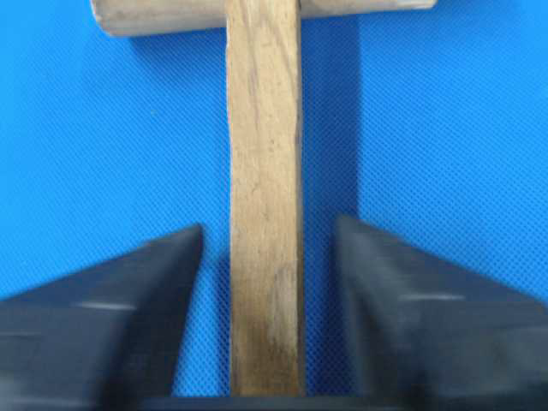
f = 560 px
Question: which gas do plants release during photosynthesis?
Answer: oxygen

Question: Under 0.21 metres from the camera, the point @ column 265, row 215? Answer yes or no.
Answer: yes

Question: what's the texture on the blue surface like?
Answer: It has a fine, regular woven or dotted texture.

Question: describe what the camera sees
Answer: A T-shaped wooden object lies on a blue surface, with two dark, blurry gripper fingers on either side of its long piece.

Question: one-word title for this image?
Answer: Wood

